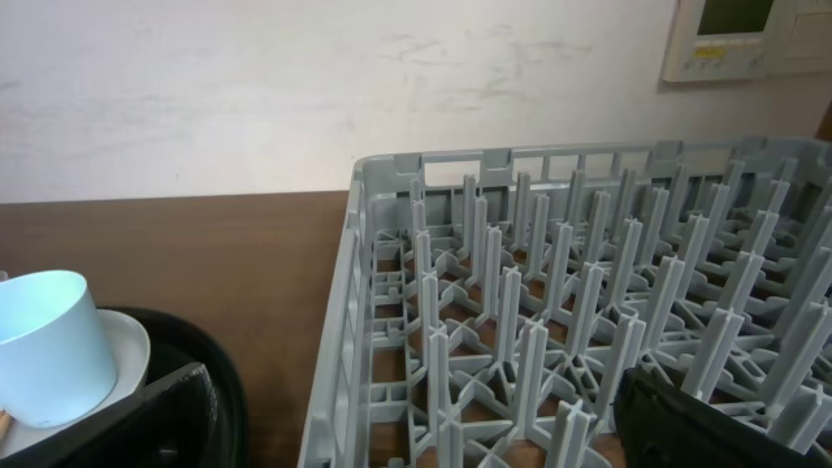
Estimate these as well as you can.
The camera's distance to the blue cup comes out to 257 millimeters.
